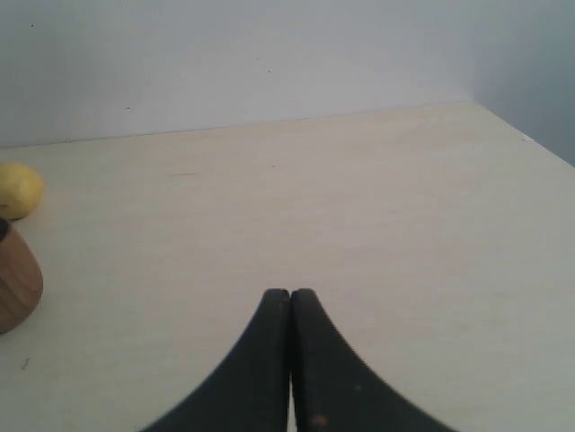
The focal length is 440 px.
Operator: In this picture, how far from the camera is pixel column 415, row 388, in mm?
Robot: Estimated at 298 mm.
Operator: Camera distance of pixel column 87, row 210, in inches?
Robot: Roughly 19.4 in.
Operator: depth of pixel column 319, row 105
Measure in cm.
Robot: Around 68.4 cm.
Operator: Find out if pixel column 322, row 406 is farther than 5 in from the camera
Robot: no
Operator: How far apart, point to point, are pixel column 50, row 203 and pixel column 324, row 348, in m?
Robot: roughly 0.503 m
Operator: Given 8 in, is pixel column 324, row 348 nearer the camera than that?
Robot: yes
